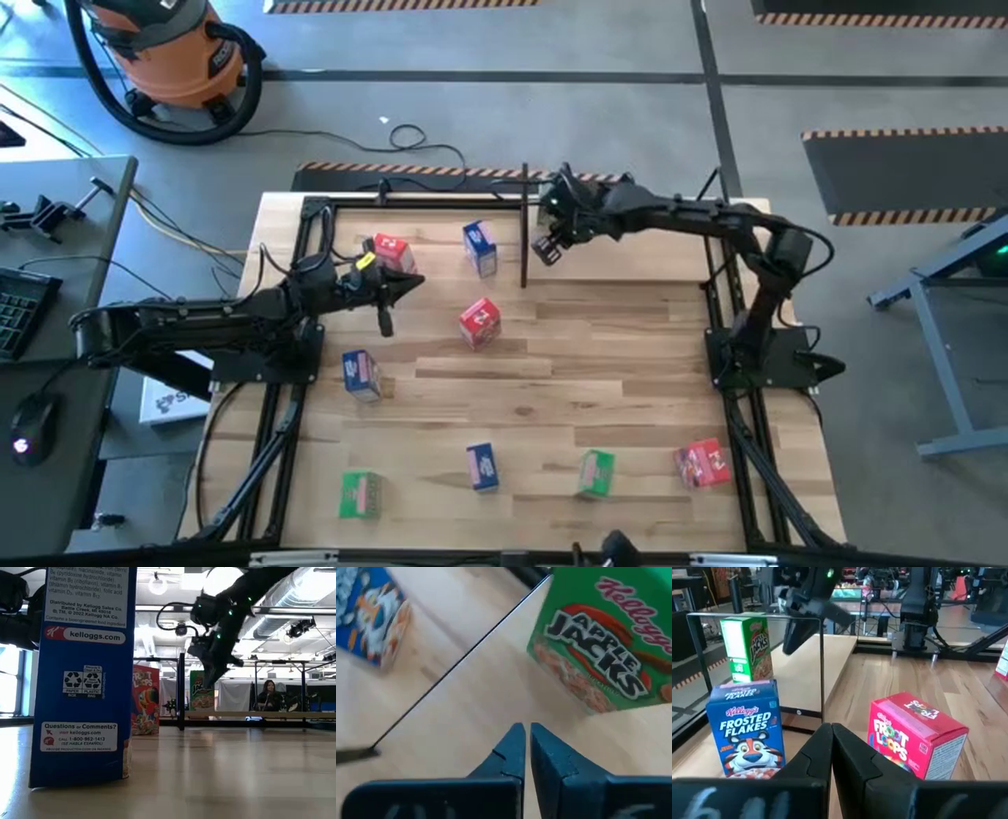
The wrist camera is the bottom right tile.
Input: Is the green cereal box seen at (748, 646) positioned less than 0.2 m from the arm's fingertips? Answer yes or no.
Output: no
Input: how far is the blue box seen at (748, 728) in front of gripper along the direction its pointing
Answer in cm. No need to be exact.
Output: About 12 cm.
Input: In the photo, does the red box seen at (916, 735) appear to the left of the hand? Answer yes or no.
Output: no
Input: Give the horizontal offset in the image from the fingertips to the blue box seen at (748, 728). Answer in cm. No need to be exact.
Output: My estimate is 8 cm to the left.
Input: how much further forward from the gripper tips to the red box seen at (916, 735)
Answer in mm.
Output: It's 59 mm.
